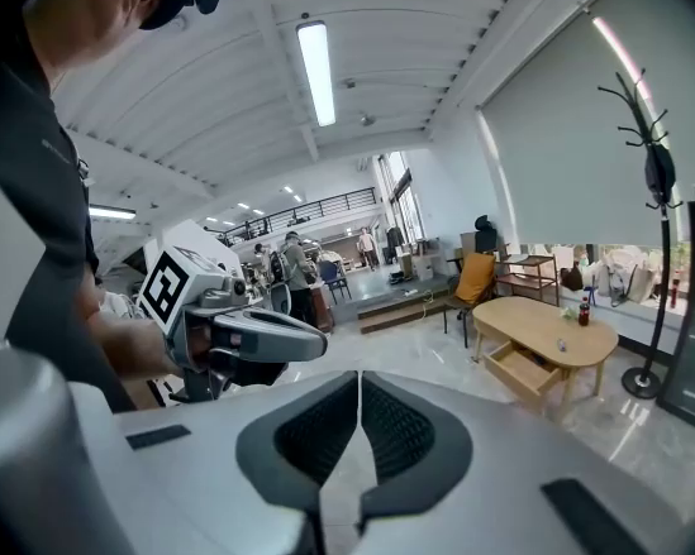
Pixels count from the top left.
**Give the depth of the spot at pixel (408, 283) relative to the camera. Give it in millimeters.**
3576 mm

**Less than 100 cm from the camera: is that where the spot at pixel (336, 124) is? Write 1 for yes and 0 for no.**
0

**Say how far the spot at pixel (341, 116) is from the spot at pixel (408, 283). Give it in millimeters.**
2988 mm

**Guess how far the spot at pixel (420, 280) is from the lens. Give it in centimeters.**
353.1 cm

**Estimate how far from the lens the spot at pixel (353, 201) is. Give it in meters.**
4.529 m

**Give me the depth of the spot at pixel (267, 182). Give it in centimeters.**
292.4 cm

